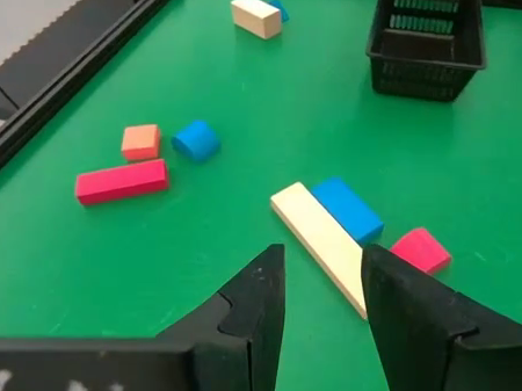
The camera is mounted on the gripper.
- From where the camera stands, is the blue block at (350, 211) or the salmon-pink arch block at (142, 136) closer?
[A] the blue block [B] the salmon-pink arch block
- A
- what is distance of the red block at (131, 180) to the camera
[A] 32.2 cm [B] 18.3 cm
- A
- Estimate the physical length of the blue block at (350, 211) from the picture.
[A] 13.3 cm [B] 61.8 cm [C] 28.7 cm [D] 6.2 cm
- D
- Quick question, how long is the red block at (131, 180)?
[A] 16.7 cm [B] 7.7 cm [C] 3.6 cm
- B
- Hey, how wide's the red block at (131, 180)?
[A] 2.7 cm [B] 4.8 cm
- A
